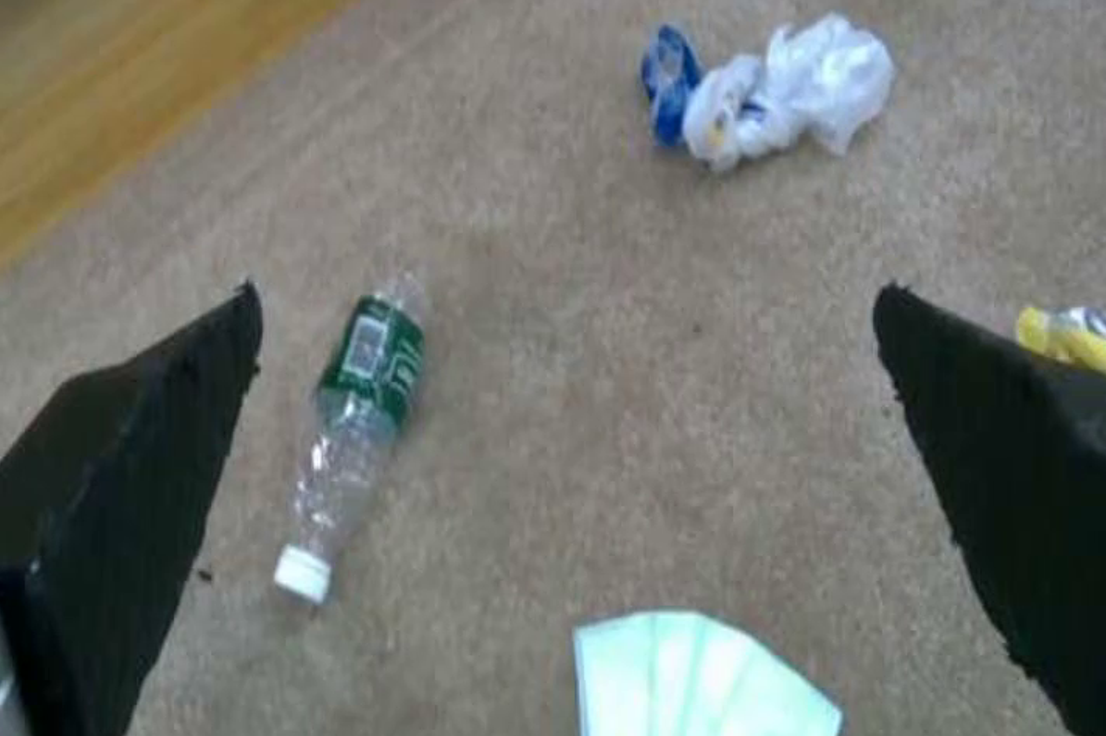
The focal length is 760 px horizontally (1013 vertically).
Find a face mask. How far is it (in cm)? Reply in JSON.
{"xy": [698, 708], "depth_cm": 34.4}
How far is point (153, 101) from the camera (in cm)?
71.9
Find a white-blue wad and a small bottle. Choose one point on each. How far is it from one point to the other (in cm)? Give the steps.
White-blue wad: at (774, 89), depth: about 48.9 cm
Small bottle: at (356, 429), depth: about 44.6 cm
Gap across the image: about 30.6 cm
Depth gap = 48.9 - 44.6 = 4.3 cm
Total distance = sqrt(gap across the image^2 + depth gap^2) = sqrt(30.6^2 + 4.3^2) = 30.9 cm
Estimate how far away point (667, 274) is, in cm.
49.0
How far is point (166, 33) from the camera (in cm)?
70.1
